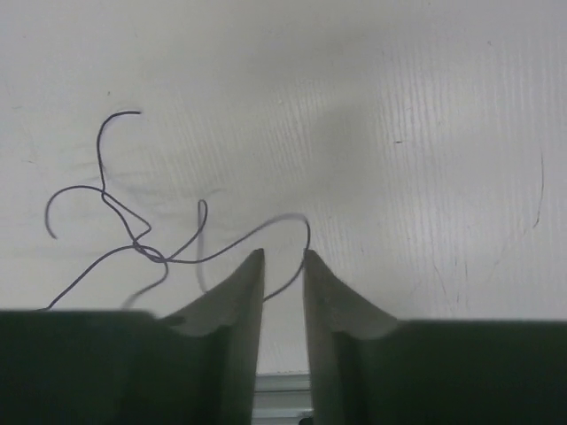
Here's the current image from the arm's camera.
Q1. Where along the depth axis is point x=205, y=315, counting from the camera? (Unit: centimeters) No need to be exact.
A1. Somewhere near 8 cm.

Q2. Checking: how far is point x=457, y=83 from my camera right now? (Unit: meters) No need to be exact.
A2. It's roughly 0.21 m from the lens.

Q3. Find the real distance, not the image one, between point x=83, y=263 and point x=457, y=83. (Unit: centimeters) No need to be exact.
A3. My estimate is 33 cm.

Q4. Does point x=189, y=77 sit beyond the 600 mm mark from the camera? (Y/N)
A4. N.

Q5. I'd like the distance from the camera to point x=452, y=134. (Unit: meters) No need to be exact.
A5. 0.22 m.

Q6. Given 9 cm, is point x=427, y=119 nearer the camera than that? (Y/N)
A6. N.

